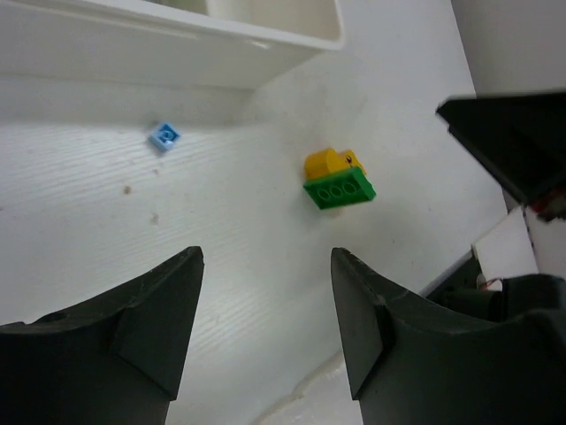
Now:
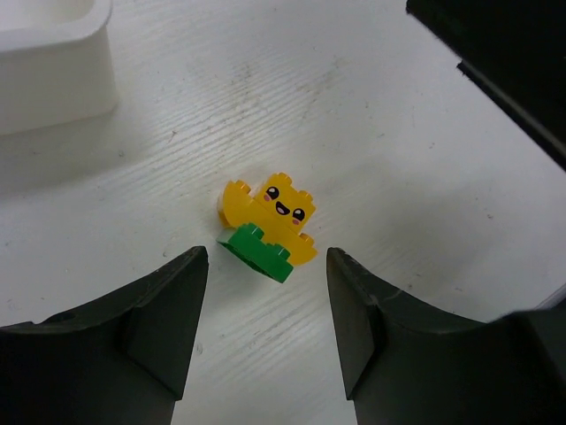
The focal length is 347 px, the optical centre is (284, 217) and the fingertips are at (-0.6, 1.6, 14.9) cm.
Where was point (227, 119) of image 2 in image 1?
[313, 114]
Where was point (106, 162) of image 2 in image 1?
[247, 120]
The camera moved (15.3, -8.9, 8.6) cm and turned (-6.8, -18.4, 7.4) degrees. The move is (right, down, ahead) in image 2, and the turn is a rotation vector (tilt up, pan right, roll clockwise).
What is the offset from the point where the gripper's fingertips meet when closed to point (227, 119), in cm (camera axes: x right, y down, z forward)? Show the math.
Match in image 1: (313, 114)
Lens distortion: small
Without the rotation = (313, 114) rotated by (6.8, 18.4, -7.4) degrees = (418, 46)
Shift in x = 418 - 227 = 191 px
Pixels from centre = 418 - 284 = 134 px
Depth = (focal length × move right - pixels from centre × move ahead) / shift = (347 × 15.3 - 134 × 8.6) / 191 = (5309.1 - 1152.4) / 191 = 4156.7 / 191 = 21.8 cm
Right of the camera = (x - centre x) × depth / focal length = (227 - 284) × 21.8 / 347 = -3.6 cm
Down from the camera = (y - centre y) × depth / focal length = (119 - 217) × 21.8 / 347 = -6.2 cm
From the fingertips = (right, down, depth) - fingertips = (-3.6, -6.2, 21.8) - (-0.6, 1.6, 14.9) = (-3.0, -7.8, 6.9) cm
Between the fingers? no
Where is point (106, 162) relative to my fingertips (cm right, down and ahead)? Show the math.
Match in image 1: (247, 120)
Lens distortion: small
Without the rotation = (247, 120) rotated by (6.8, 18.4, -7.4) degrees = (344, 71)
Shift in x = 344 - 106 = 238 px
Pixels from centre = 344 - 284 = 60 px
Depth = (focal length × move right - pixels from centre × move ahead) / shift = (347 × 15.3 - 60 × 8.6) / 238 = (5309.1 - 516) / 238 = 4793.1 / 238 = 20.1 cm
Right of the camera = (x - centre x) × depth / focal length = (106 - 284) × 20.1 / 347 = -10.3 cm
Down from the camera = (y - centre y) × depth / focal length = (162 - 217) × 20.1 / 347 = -3.2 cm
From the fingertips = (right, down, depth) - fingertips = (-10.3, -3.2, 20.1) - (-0.6, 1.6, 14.9) = (-9.7, -4.8, 5.2) cm
Between the fingers? no
